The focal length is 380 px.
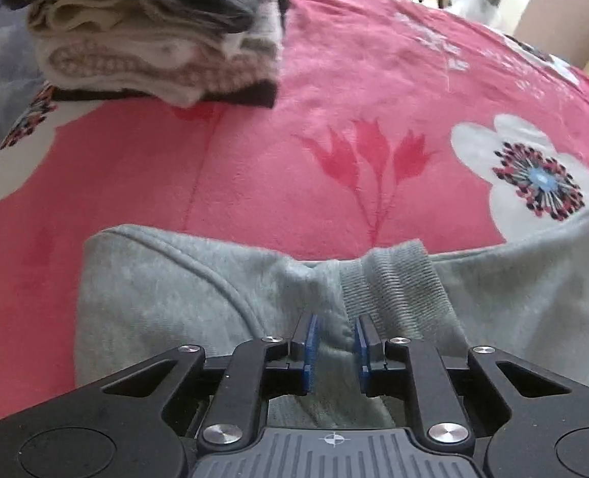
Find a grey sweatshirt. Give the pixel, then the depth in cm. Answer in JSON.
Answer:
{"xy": [564, 297], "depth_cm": 24.3}

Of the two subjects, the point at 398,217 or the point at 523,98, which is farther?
the point at 523,98

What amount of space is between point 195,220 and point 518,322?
237 mm

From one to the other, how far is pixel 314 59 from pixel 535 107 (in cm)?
34.0

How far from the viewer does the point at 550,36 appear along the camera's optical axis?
50.47 inches

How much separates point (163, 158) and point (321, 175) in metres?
0.13

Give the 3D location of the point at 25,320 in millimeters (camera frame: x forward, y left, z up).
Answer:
(194, 172, -51)

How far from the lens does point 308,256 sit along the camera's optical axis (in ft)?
0.84

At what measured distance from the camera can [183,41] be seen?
0.27 meters

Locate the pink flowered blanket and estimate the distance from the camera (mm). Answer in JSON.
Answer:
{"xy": [284, 154], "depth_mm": 311}

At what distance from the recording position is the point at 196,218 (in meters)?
0.26

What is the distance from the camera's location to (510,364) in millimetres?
79

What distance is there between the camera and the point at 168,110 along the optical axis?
320 millimetres

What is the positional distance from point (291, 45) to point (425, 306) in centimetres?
38.7

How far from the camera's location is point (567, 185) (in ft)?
1.20

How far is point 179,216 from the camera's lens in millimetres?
258

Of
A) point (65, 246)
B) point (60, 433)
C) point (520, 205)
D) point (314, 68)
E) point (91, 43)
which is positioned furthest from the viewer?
point (314, 68)

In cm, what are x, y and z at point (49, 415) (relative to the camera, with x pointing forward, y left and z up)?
(5.9, 5.0, -3.5)

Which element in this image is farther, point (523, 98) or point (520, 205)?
point (523, 98)

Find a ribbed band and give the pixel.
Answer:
(391, 276)
